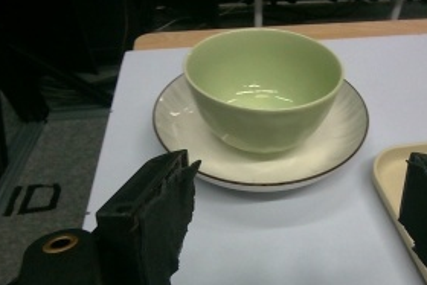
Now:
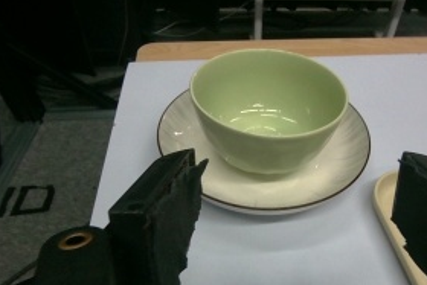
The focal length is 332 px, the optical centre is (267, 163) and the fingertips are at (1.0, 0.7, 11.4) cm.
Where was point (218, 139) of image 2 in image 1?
[213, 117]
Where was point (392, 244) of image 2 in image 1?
[398, 231]
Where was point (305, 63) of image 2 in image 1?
[300, 40]
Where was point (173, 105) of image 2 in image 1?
[168, 89]
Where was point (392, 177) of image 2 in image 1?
[392, 154]
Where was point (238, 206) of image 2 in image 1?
[236, 183]
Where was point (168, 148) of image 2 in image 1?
[164, 130]
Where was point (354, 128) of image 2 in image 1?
[352, 106]
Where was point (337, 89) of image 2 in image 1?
[332, 63]
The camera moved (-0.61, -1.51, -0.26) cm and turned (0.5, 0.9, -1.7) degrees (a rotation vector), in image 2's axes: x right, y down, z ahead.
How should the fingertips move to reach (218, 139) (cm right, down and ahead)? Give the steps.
Same point in image 1: (213, 117)
Lens distortion: small
Without the rotation = (213, 117) rotated by (-0.5, -0.9, 1.7) degrees = (209, 118)
Parallax in y = 118 - 139 = -21 px
Pixels from centre = 118 - 163 = -45 px
Depth = (focal length × move down - pixels from centre × move ahead) / parallax = (332 × (-1.51) - (-45) × (-0.26)) / (-21) = (-501.32 - 11.7) / (-21) = -513.02 / (-21) = 24.4 cm
Right of the camera = (x - centre x) × depth / focal length = (218 - 267) × 24.4 / 332 = -3.6 cm
Down from the camera = (y - centre y) × depth / focal length = (139 - 163) × 24.4 / 332 = -1.8 cm
From the fingertips = (right, down, depth) - fingertips = (-3.6, -1.8, 24.4) - (1.0, 0.7, 11.4) = (-4.6, -2.5, 13.0) cm
Between the fingers? no
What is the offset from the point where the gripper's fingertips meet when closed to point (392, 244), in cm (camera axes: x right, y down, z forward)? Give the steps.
Same point in image 1: (398, 231)
Lens distortion: small
Without the rotation = (398, 231) rotated by (-0.5, -0.9, 1.7) degrees = (390, 237)
Parallax in y = 237 - 244 = -7 px, too small to triangulate
Depth by eye ≈ 23.9 cm
Right of the camera = (x - centre x) × depth / focal length = (392 - 267) × 23.9 / 332 = 9.0 cm
Down from the camera = (y - centre y) × depth / focal length = (244 - 163) × 23.9 / 332 = 5.8 cm
From the fingertips = (right, down, depth) - fingertips = (9.0, 5.8, 23.9) - (1.0, 0.7, 11.4) = (8.0, 5.1, 12.5) cm
Between the fingers? no
